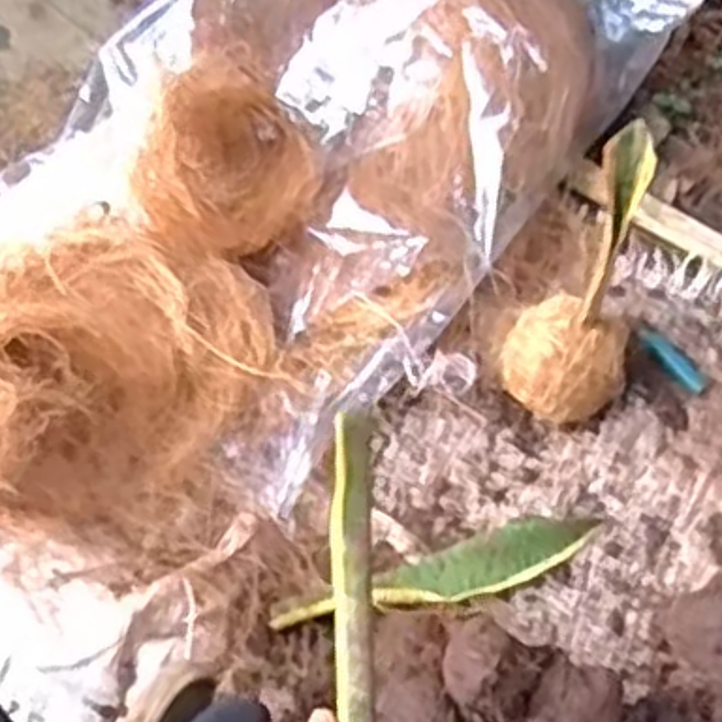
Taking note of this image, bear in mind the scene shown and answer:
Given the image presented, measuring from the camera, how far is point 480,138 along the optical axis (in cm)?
72.7

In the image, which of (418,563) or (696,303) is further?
(696,303)

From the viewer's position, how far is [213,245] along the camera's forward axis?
2.260 feet

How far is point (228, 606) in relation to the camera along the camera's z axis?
26.26 inches

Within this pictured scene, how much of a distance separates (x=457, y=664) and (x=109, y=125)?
1.386ft

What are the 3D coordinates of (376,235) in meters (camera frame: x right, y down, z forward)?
(0.010, -0.077, 0.717)

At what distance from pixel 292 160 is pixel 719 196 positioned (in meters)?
0.32

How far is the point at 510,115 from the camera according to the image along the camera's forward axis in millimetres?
729

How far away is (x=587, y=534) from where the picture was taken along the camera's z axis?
72.0 cm

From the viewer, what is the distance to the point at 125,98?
0.78 m

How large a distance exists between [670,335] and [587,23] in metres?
0.22

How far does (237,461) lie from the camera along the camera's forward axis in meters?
0.69

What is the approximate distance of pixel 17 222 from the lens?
0.77 meters

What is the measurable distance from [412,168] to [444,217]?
0.121 feet

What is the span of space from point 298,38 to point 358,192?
134 millimetres

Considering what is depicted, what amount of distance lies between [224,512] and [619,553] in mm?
242

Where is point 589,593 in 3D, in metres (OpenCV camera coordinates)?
(0.137, 0.139, 0.705)

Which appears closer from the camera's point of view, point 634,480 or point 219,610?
point 219,610

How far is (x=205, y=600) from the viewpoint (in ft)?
2.19

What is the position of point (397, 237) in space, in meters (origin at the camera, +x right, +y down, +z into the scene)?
(0.022, -0.075, 0.707)

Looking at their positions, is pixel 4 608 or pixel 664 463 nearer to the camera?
pixel 4 608
